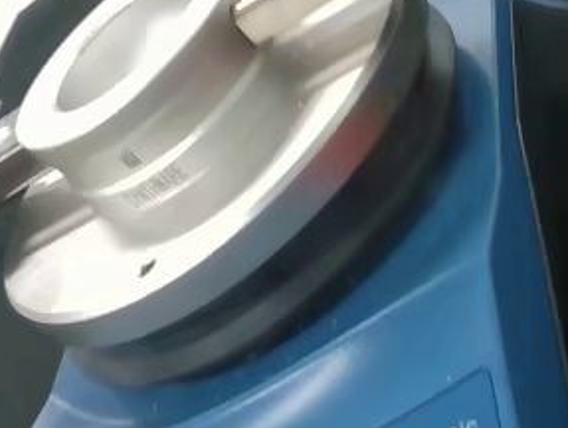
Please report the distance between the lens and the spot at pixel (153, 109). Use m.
About 0.302 m.
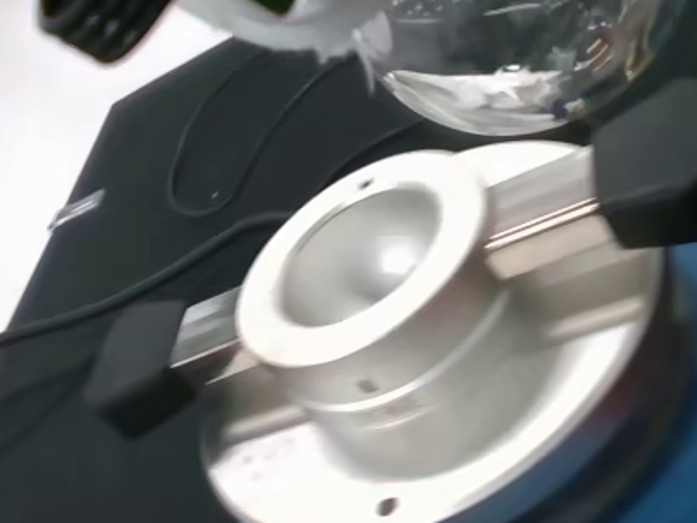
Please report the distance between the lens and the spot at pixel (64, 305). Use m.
About 0.664 m.
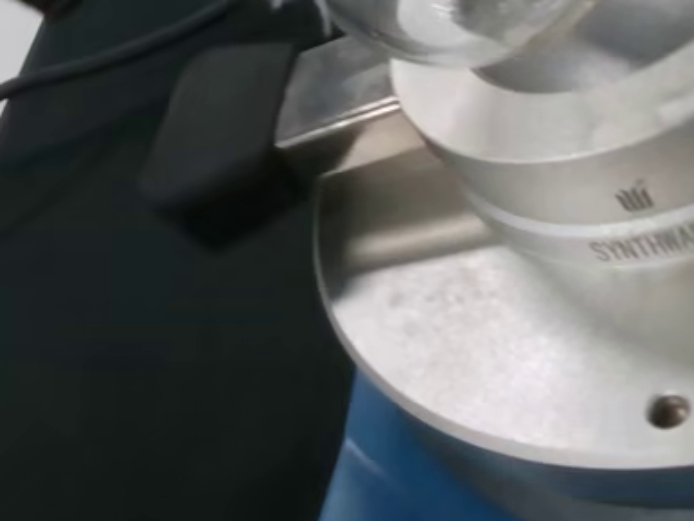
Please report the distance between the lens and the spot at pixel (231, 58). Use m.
About 0.228 m.
